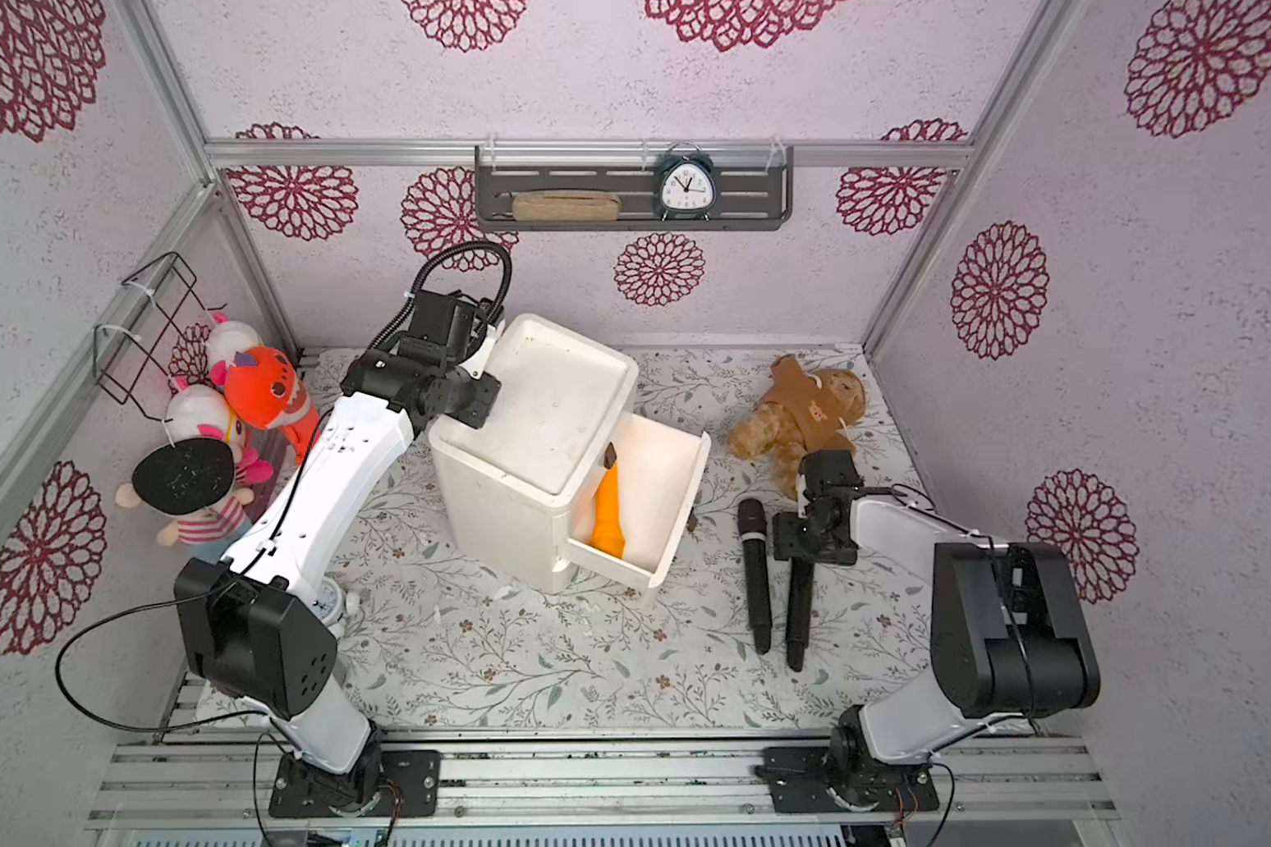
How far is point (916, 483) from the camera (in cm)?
104.0
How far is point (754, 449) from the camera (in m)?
0.97
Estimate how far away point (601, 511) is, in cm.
87.8
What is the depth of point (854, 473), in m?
0.78
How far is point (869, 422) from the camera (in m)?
1.13
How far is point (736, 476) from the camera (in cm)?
105.1
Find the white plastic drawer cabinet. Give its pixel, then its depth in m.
(509, 489), 0.737 m
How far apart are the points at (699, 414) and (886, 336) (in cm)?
43.2
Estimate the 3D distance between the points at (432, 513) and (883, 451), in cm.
79.4
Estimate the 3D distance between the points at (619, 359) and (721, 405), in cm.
35.8
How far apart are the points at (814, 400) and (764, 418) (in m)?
0.12
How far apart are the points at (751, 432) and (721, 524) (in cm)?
15.8
